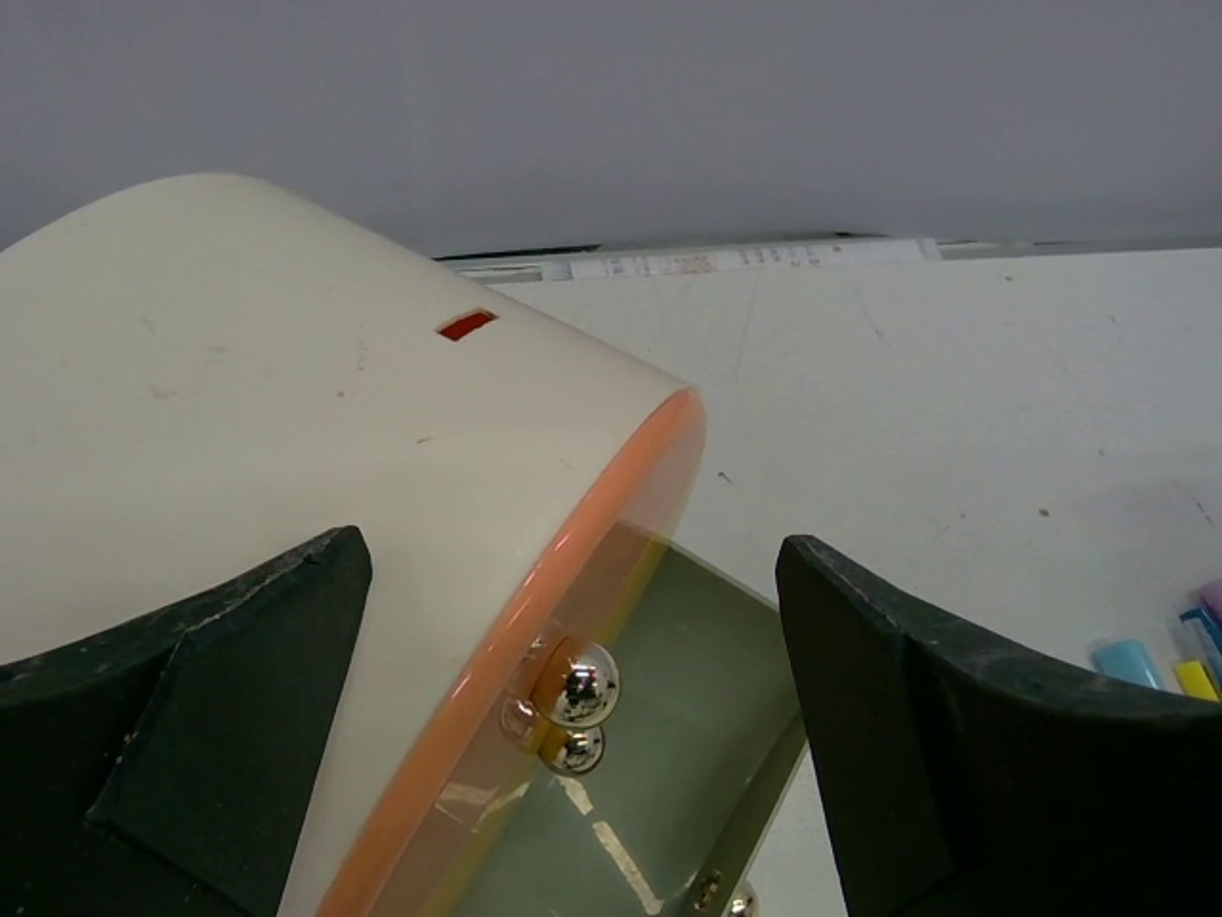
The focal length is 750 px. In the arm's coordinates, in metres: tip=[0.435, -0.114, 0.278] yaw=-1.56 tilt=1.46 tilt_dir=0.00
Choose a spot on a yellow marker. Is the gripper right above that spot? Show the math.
Yellow marker: pixel (1194, 679)
Spot straight below the gripper: (566, 565)
Gap right in the image ≈ 0.369 m
Gap up in the image ≈ 0.062 m, after correcting for the viewing angle (in raw pixels, the point is below the landing spot)
Image right, in the arm's axes = (cos(yaw), sin(yaw)) = (cos(-1.56), sin(-1.56)) = (0.011, -1.000)
Image up, in the arm's axes = (-sin(yaw), cos(yaw)) = (1.000, 0.011)
Move = gap right * image right + gap up * image up = 0.369 * (0.011, -1.000) + 0.062 * (1.000, 0.011) = (0.066, -0.368) m
New position = tip + move = (0.435, -0.114) + (0.066, -0.368) = (0.501, -0.482) m
Length of the move = sqrt(0.066^2 + (-0.368)^2) = 0.374 m
Lined up (within 0.02 m)? 0.374 >= 0.02, so no
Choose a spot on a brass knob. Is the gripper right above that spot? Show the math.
Brass knob: pixel (569, 753)
Spot straight below the gripper: (566, 565)
Gap right in the image ≈ 0.010 m
Gap up in the image ≈ -0.014 m
Image right, in the arm's axes = (cos(yaw), sin(yaw)) = (cos(-1.56), sin(-1.56)) = (0.011, -1.000)
Image up, in the arm's axes = (-sin(yaw), cos(yaw)) = (1.000, 0.011)
Move = gap right * image right + gap up * image up = 0.010 * (0.011, -1.000) + (-0.014) * (1.000, 0.011) = (-0.014, -0.010) m
New position = tip + move = (0.435, -0.114) + (-0.014, -0.010) = (0.421, -0.124) m
Length of the move = sqrt((-0.014)^2 + (-0.010)^2) = 0.017 m
Lined up (within 0.02 m)? 0.017 < 0.02, so yes
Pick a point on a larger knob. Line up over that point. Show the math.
Larger knob: pixel (575, 692)
Spot straight below the gripper: (566, 565)
Gap right in the image ≈ 0.006 m
Gap up in the image ≈ -0.015 m
Image right, in the arm's axes = (cos(yaw), sin(yaw)) = (cos(-1.56), sin(-1.56)) = (0.011, -1.000)
Image up, in the arm's axes = (-sin(yaw), cos(yaw)) = (1.000, 0.011)
Move = gap right * image right + gap up * image up = 0.006 * (0.011, -1.000) + (-0.015) * (1.000, 0.011) = (-0.015, -0.006) m
New position = tip + move = (0.435, -0.114) + (-0.015, -0.006) = (0.420, -0.120) m
Length of the move = sqrt((-0.015)^2 + (-0.006)^2) = 0.016 m
Lined up already (within 0.02 m)? 0.016 < 0.02, so yes
